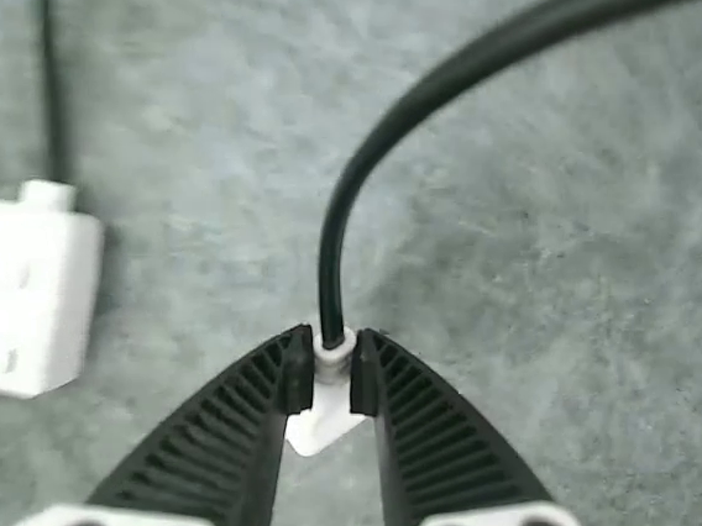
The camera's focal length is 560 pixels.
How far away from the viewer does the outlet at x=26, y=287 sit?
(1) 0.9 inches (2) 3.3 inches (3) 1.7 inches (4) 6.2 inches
4
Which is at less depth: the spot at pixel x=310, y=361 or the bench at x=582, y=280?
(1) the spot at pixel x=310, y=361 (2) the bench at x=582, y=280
1
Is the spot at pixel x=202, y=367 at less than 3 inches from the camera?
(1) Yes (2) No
2
